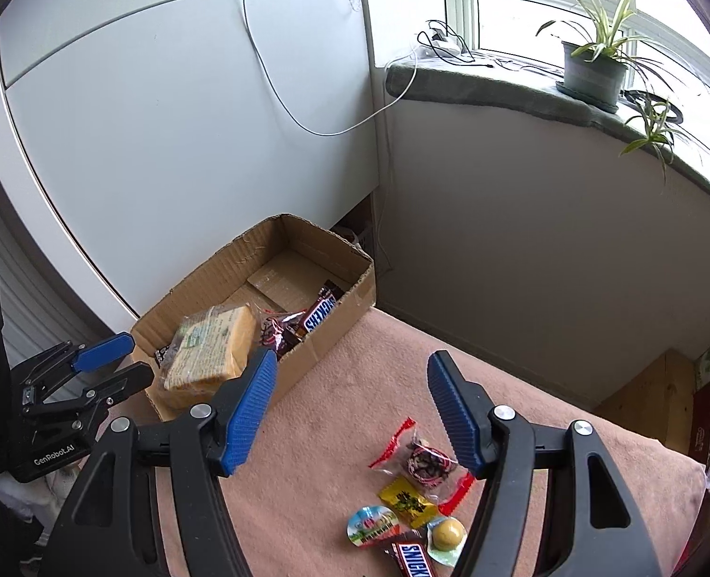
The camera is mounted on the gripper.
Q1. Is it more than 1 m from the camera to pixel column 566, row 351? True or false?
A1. false

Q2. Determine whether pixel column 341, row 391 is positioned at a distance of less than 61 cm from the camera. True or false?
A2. true

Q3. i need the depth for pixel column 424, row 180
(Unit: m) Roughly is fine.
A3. Around 0.65 m.

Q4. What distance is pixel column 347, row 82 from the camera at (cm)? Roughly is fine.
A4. Estimated at 48 cm.

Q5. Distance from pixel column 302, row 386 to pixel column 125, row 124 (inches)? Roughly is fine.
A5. roughly 14 in

